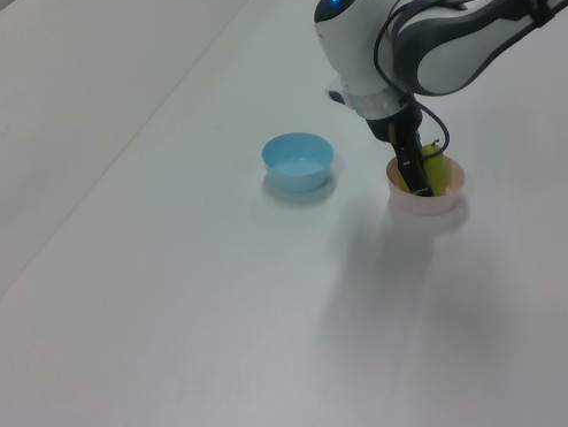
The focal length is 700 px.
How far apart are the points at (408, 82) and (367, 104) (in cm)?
11.8
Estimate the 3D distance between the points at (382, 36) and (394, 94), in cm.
8.7
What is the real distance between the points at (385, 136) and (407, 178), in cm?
6.7
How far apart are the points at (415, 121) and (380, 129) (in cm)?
5.0
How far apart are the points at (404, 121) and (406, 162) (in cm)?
5.8
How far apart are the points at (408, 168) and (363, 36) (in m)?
0.213
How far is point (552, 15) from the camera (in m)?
0.768
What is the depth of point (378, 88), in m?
0.904
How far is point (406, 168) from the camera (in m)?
0.965
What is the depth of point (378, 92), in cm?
90.7
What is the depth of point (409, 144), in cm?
97.8
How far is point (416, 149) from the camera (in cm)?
99.7
